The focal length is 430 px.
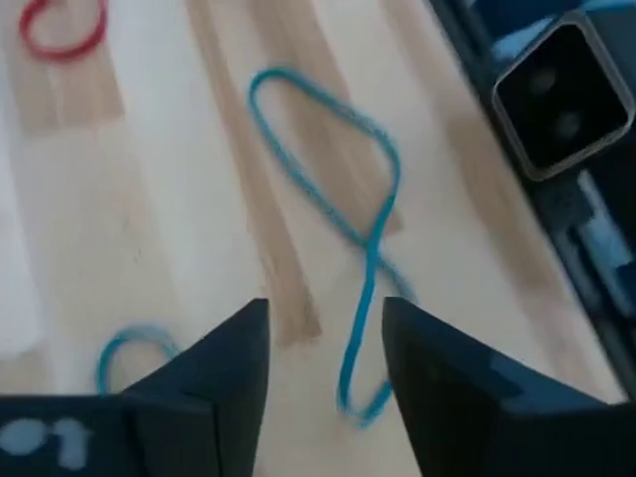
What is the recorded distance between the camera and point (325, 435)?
0.455 ft

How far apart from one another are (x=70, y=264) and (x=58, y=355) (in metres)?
0.030

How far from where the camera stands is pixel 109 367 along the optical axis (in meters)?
0.133

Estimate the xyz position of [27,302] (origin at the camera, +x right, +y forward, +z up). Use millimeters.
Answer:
(-96, 135, -21)

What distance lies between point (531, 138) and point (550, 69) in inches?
0.97

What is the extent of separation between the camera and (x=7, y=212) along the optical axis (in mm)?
142

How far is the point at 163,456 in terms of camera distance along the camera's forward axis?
37mm

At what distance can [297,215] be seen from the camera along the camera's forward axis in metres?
0.160

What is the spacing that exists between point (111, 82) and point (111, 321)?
9.3 centimetres

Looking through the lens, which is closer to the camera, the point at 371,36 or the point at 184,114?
the point at 184,114

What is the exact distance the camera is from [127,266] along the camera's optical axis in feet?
0.472

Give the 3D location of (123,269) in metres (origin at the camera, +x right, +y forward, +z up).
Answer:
(-0.067, 0.143, -0.011)

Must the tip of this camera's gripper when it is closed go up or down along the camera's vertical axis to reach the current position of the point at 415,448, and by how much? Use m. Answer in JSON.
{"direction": "down", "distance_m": 0.023}

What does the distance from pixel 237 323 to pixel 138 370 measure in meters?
0.067

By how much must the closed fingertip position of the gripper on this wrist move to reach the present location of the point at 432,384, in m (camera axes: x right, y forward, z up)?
(0.018, -0.030, -0.007)

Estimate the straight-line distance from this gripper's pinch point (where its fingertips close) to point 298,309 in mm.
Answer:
41

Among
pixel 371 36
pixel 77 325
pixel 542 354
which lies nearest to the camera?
pixel 77 325

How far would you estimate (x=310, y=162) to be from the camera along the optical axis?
0.549 ft

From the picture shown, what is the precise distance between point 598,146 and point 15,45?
21.7 cm

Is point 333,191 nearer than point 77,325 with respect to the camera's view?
No

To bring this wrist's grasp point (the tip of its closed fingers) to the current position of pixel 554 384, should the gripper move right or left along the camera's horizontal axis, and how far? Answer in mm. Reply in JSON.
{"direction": "right", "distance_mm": 32}

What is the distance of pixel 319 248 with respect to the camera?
15.8 cm

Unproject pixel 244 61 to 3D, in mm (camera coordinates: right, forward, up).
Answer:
(-31, 176, 73)

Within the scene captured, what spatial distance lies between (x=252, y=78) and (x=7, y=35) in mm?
99

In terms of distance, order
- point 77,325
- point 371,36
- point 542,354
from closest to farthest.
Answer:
point 77,325 < point 542,354 < point 371,36

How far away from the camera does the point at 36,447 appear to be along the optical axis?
34 mm
